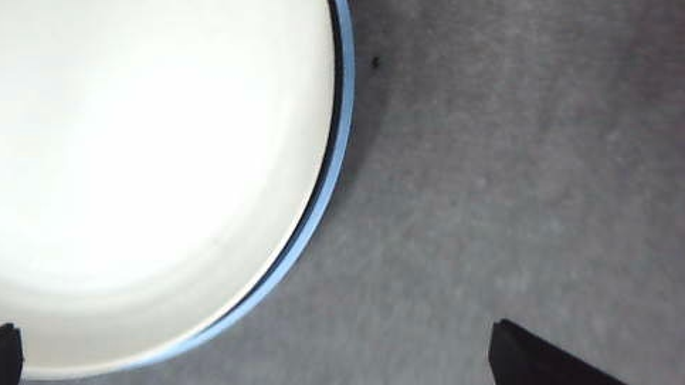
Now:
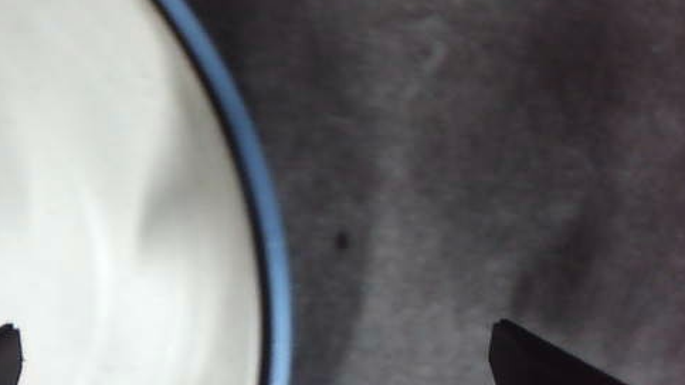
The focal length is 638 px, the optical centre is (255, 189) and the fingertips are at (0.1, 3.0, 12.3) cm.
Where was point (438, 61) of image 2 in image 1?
out of view
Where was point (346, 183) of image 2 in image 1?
[379, 23]
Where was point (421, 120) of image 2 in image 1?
out of view
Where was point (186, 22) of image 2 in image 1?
out of view
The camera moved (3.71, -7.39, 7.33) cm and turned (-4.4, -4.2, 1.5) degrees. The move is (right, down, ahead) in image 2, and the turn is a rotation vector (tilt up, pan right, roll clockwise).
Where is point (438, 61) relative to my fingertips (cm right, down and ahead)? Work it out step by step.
In image 1: out of view, so can't triangulate
Depth ≈ 12.9 cm
Right of the camera = (x - centre x) * depth / focal length = (438 - 255) * 12.9 / 638 = 3.7 cm
Down from the camera = (y - centre y) * depth / focal length = (61 - 189) * 12.9 / 638 = -2.6 cm
From the fingertips = (right, down, depth) - fingertips = (3.7, -2.6, 12.9) - (0.1, 3.0, 12.3) = (3.6, -5.6, 0.6) cm
Between the fingers? no
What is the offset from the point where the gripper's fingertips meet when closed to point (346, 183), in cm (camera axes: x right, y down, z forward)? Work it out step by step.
In image 1: (379, 23)
Lens distortion: small
Corrected for the turn = (379, 23) rotated by (4.4, 4.2, -1.5) degrees = (427, -38)
Disparity in y = -38 - 183 = -221 px
Pixels from centre = -38 - 189 = -227 px
Depth = (focal length * move down - pixels from centre * move ahead) / disparity = (638 * (-7.39) - (-227) * 7.33) / (-221) = (-4714.82 - (-1663.91)) / (-221) = -3050.91 / (-221) = 13.8 cm
Right of the camera = (x - centre x) * depth / focal length = (346 - 255) * 13.8 / 638 = 2.0 cm
Down from the camera = (y - centre y) * depth / focal length = (183 - 189) * 13.8 / 638 = -0.1 cm
From the fingertips = (right, down, depth) - fingertips = (2.0, -0.1, 13.8) - (0.1, 3.0, 12.3) = (1.9, -3.1, 1.5) cm
Between the fingers? no
